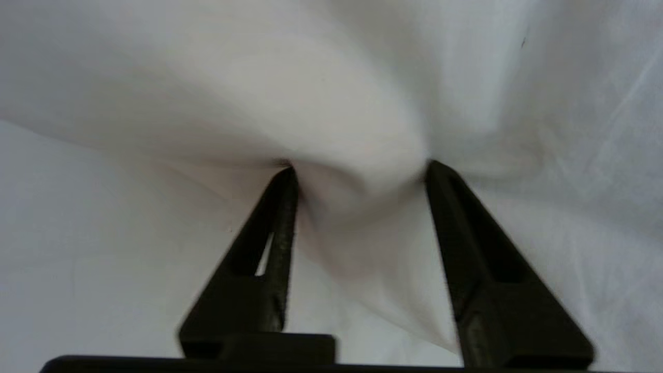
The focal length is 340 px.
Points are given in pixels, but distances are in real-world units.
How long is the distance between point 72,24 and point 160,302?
112 millimetres

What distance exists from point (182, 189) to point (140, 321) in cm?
5.7

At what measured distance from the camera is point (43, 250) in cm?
12.9

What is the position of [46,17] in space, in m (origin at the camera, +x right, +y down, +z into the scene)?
(-0.104, -0.063, 0.123)

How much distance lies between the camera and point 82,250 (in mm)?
132

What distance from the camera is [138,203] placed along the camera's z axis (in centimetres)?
13.7

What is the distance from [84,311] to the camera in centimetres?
13.3

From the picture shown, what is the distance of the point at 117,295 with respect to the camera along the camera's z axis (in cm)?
13.6

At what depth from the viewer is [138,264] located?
0.14 metres

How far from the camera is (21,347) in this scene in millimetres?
130

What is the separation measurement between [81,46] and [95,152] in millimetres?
39

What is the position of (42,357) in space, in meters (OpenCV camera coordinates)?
(-0.114, 0.066, 0.132)

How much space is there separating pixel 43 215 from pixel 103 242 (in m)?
0.02

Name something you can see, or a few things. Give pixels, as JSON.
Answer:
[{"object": "duvet", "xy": [362, 114]}]

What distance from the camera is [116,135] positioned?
0.13 m
